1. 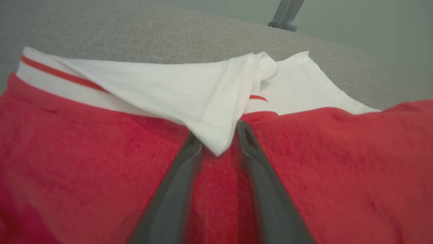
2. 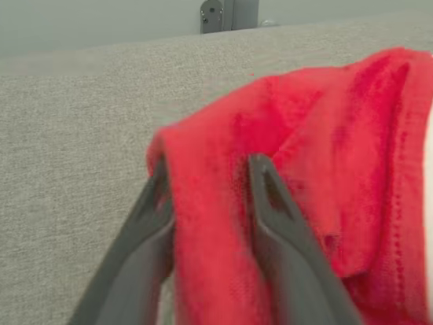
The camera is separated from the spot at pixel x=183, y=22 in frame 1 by 20.1 centimeters.
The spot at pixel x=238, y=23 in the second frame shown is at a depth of 64.2 centimeters.
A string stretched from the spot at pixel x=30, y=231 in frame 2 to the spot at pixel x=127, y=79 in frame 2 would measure 12.4 centimeters.
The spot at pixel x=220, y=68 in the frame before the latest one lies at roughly 14.2 centimeters from the camera.
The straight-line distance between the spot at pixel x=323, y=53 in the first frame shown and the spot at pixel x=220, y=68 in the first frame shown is 17.2 centimeters.
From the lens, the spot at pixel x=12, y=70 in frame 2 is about 26.6 centimeters away.
